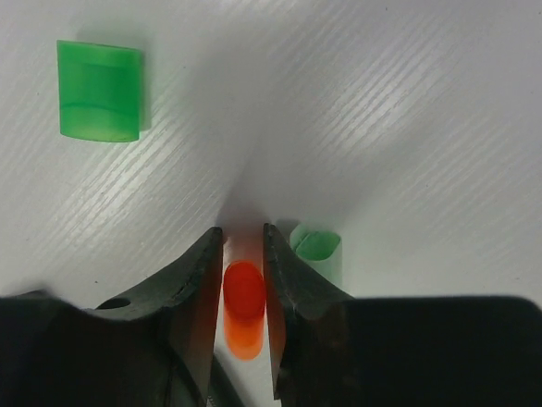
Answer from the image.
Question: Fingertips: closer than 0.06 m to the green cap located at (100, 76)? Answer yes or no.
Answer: no

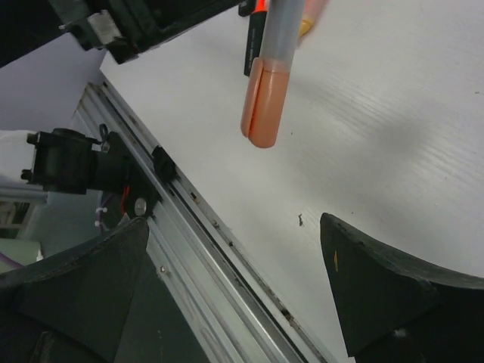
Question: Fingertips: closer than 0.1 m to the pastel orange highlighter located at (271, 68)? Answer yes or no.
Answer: yes

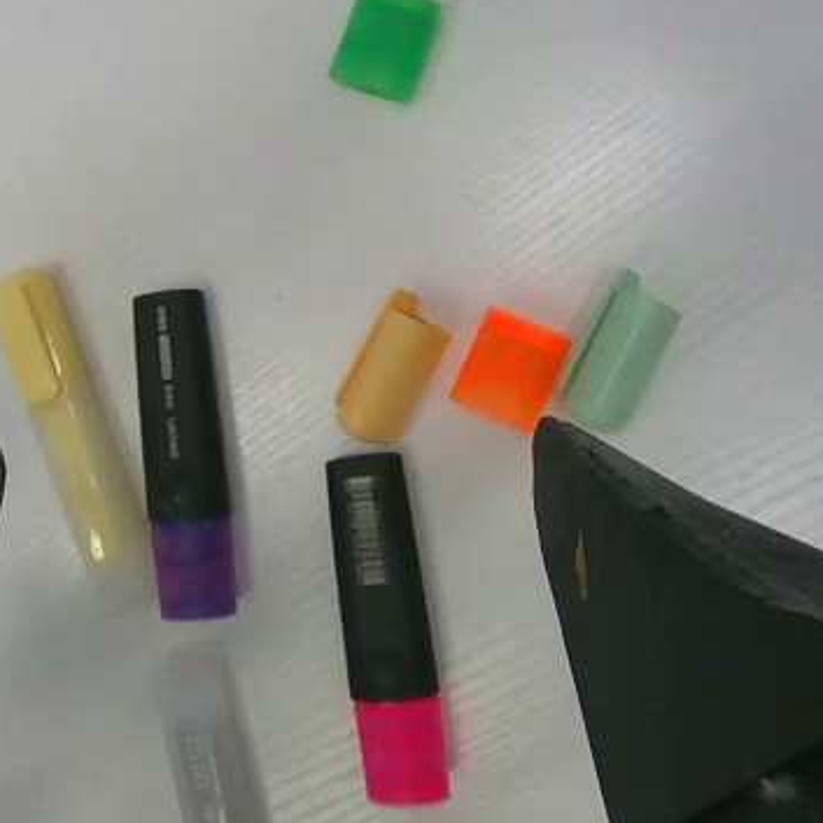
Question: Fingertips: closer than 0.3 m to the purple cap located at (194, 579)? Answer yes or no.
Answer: yes

